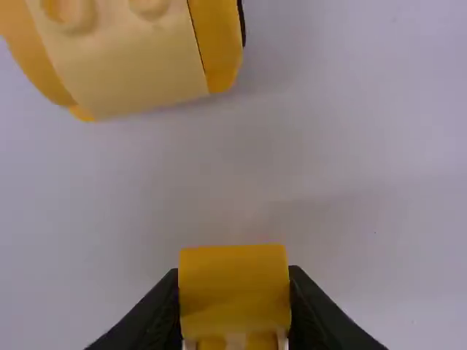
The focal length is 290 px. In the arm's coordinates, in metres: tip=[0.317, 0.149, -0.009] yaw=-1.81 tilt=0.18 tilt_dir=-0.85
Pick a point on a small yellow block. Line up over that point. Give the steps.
Small yellow block: pixel (233, 285)
Where the gripper would land: (236, 283)
Offset right in the image ~ -0.002 m
Offset up in the image ~ 0.008 m
Image right, in the arm's axes = (cos(yaw), sin(yaw)) = (cos(-1.81), sin(-1.81)) = (-0.237, -0.972)
Image up, in the arm's axes = (-sin(yaw), cos(yaw)) = (0.972, -0.237)
Move = offset right * image right + offset up * image up = -0.002 * (-0.237, -0.972) + 0.008 * (0.972, -0.237) = (0.008, 0.000) m
New position = tip + move = (0.317, 0.149) + (0.008, 0.000) = (0.325, 0.149) m
Length of the move = sqrt(0.008**2 + 0.000**2) = 0.008 m
Already lined up (within 0.02 m)? 0.008 < 0.02, so yes
